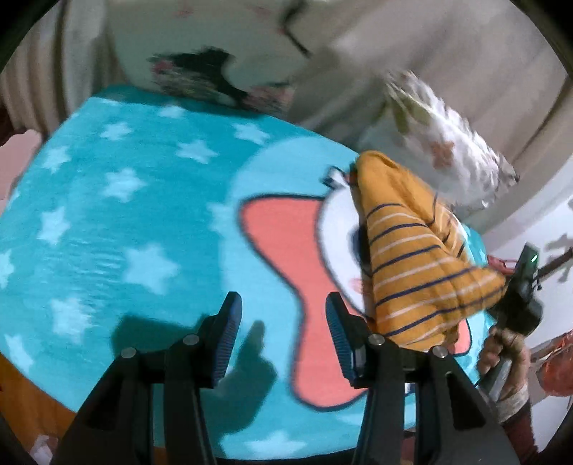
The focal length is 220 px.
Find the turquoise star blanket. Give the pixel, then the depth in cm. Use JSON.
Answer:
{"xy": [118, 222], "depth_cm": 19.7}

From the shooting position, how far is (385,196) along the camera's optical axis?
0.318 metres

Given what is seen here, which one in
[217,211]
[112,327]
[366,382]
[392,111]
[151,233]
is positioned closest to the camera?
[366,382]

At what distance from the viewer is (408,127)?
34.0cm

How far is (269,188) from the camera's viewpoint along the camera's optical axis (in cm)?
29.5

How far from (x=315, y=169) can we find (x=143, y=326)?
32.3cm

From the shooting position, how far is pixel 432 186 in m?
0.450

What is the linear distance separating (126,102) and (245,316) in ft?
1.369

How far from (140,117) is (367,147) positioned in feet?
1.467

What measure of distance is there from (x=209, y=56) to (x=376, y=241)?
364mm

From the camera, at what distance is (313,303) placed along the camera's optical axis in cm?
24.4

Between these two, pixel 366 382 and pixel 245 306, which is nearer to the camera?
pixel 366 382

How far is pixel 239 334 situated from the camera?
0.200 metres

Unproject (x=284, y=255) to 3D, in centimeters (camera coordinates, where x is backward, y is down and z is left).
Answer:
(-25.8, 1.9, -0.1)

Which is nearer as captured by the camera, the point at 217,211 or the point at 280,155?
the point at 217,211

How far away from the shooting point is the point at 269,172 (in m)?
0.309

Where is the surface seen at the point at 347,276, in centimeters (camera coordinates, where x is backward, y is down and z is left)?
(-27.8, 4.8, -8.3)

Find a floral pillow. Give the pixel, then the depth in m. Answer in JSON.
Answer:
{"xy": [441, 143], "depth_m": 0.340}

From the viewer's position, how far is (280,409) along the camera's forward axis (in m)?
0.176
